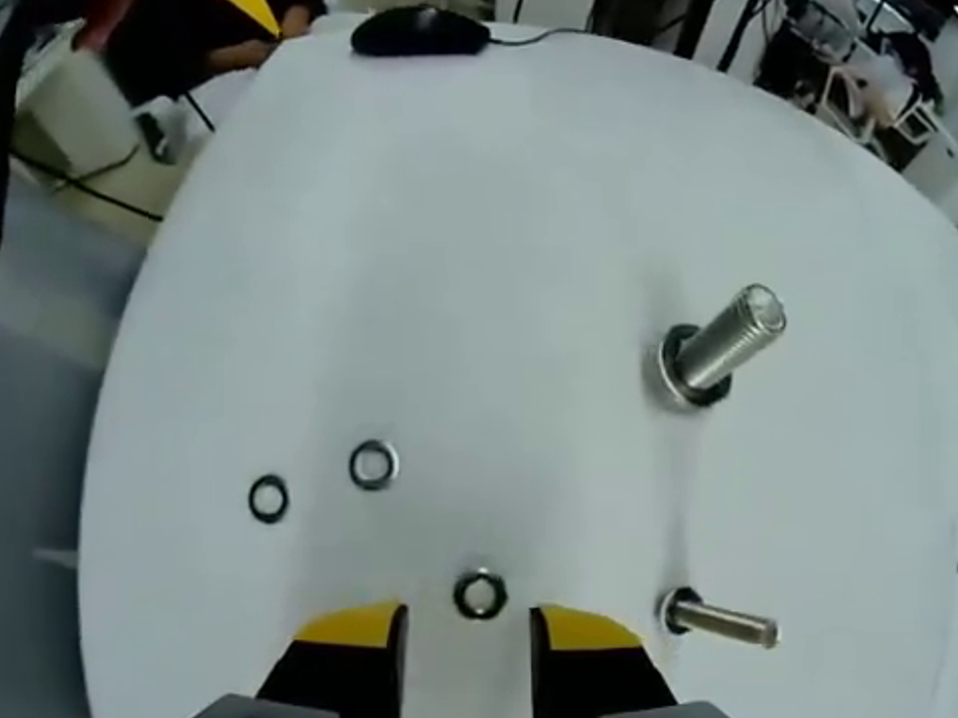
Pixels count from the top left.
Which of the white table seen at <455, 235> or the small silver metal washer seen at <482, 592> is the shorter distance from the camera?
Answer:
The small silver metal washer.
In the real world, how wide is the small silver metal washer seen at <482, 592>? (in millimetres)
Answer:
18 mm.
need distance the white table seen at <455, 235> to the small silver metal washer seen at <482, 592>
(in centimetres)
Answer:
15.1 cm.
